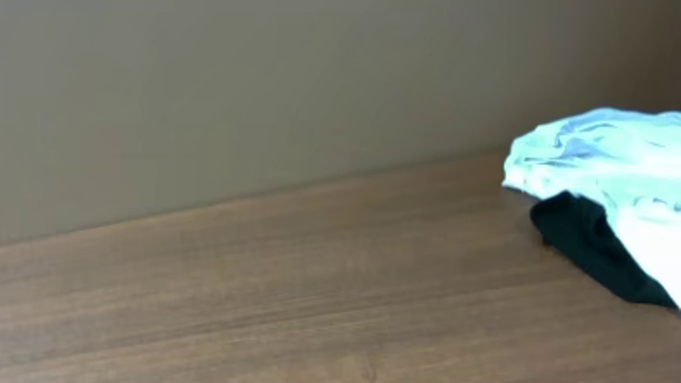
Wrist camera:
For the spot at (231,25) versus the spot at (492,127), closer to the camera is the spot at (231,25).
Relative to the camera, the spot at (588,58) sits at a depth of 63 centimeters.
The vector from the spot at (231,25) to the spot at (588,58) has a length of 38 centimeters.
